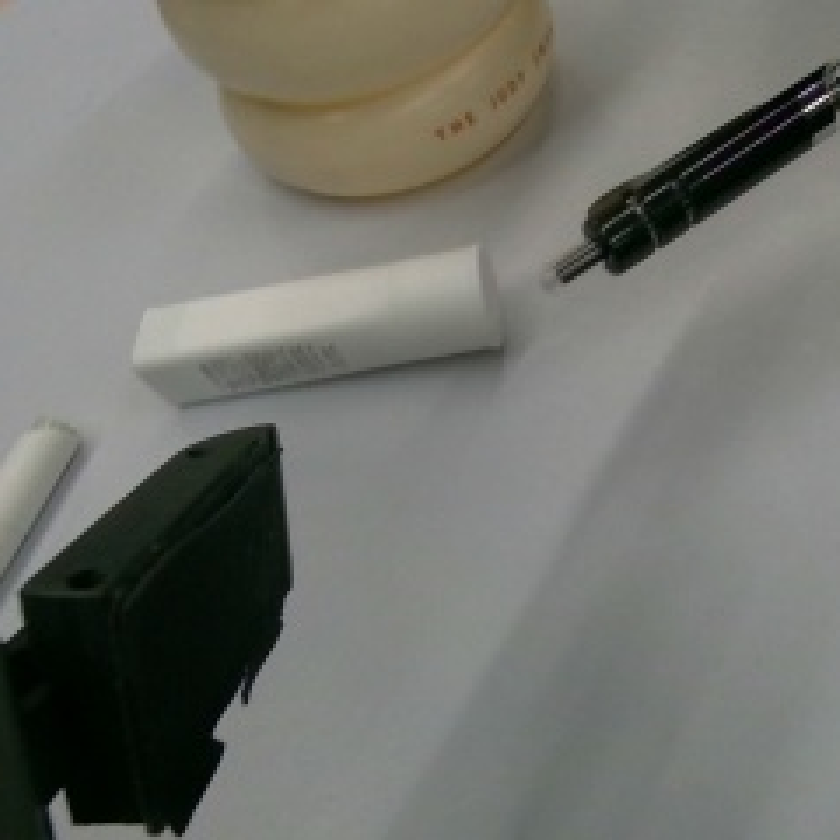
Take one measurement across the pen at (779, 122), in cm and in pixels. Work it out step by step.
Real size: about 1.1 cm
Opposite edges: (767, 103), (799, 153)
Size in the image = sqrt((799 - 767)^2 + (153 - 103)^2) = 59 px
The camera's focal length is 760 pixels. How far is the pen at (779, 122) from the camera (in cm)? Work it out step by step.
Distance from the camera = focal length * real size / size in the image = 760 * 1.1 / 59 = 14.2 cm
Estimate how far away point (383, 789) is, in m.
0.14
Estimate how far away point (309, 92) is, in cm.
18.8
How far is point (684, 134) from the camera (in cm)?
21.7
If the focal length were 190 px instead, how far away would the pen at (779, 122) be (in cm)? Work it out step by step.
Distance from the camera = focal length * real size / size in the image = 190 * 1.1 / 59 = 3.5 cm
